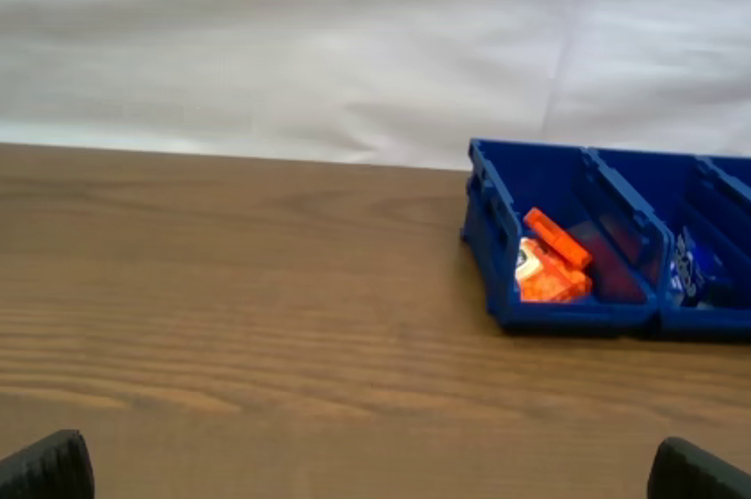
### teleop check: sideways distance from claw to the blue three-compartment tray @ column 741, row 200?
The sideways correction needed to align the end effector with the blue three-compartment tray @ column 741, row 200 is 26.0 cm to the right.

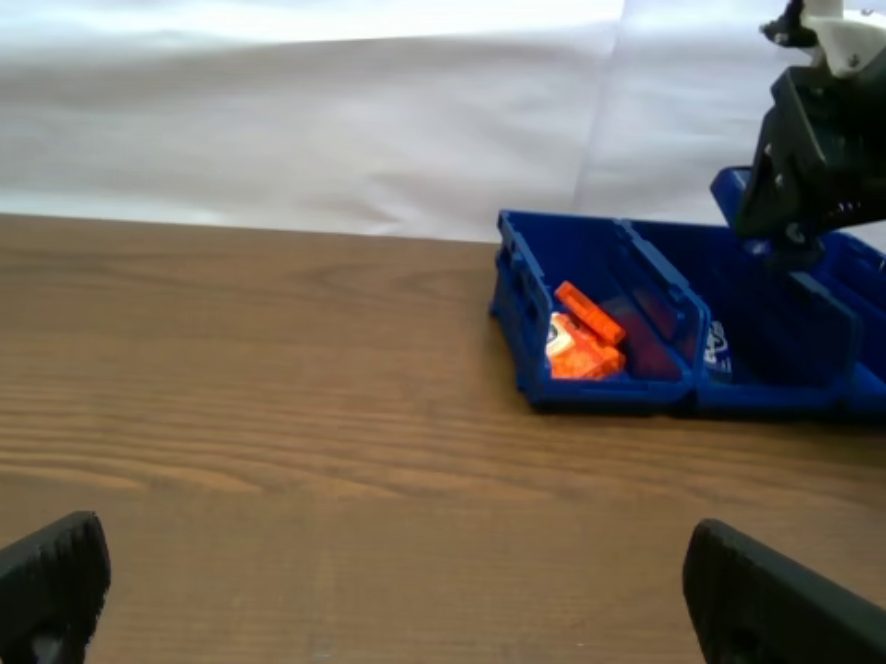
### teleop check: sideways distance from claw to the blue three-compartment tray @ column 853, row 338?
The sideways correction needed to align the end effector with the blue three-compartment tray @ column 853, row 338 is 27.5 cm to the right.

